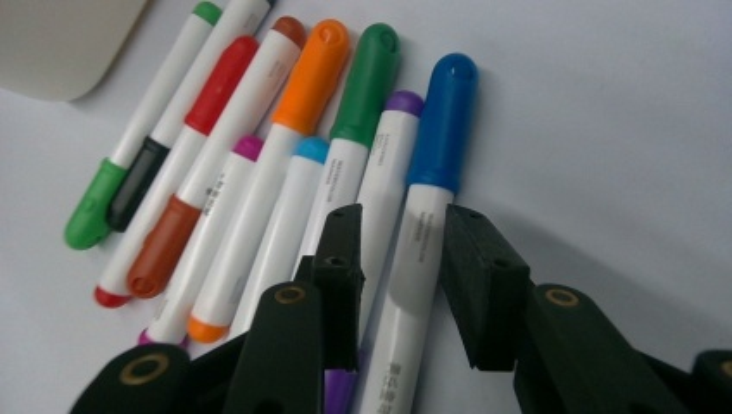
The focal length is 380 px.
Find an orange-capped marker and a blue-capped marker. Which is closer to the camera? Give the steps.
Orange-capped marker: pixel (316, 73), depth ≈ 15.1 cm
Blue-capped marker: pixel (434, 176), depth ≈ 12.5 cm
Compare the depths: 12.5 < 15.1
Answer: blue-capped marker
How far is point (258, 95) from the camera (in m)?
0.16
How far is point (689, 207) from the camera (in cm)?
10.4
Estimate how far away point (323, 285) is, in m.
0.07
